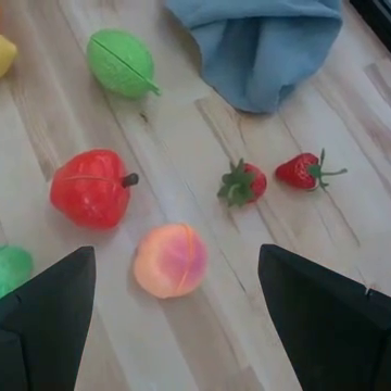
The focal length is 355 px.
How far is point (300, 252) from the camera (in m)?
0.300
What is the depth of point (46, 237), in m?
0.277
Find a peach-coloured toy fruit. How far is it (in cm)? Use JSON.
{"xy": [171, 261], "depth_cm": 24.1}
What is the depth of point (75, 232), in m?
0.282
